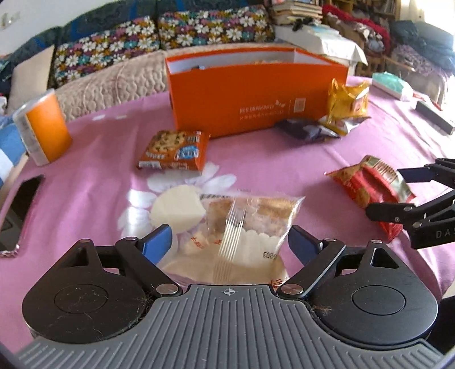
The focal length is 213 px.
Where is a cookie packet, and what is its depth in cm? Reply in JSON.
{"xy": [175, 150], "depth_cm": 24.6}
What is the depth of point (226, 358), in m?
0.04
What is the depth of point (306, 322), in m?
0.04
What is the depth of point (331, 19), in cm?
113.9
